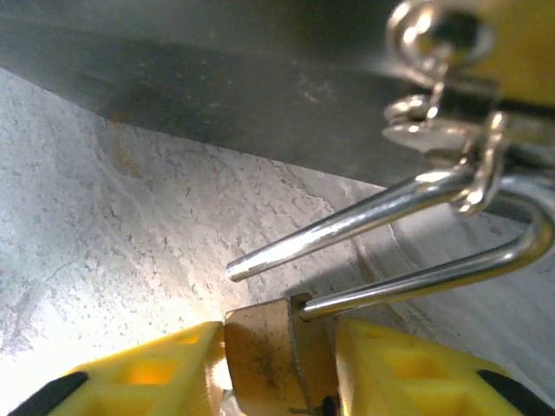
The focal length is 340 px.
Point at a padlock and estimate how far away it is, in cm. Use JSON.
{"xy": [267, 351], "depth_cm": 7.7}
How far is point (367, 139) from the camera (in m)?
0.064
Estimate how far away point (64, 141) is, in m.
0.127
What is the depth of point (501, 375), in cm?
6.2
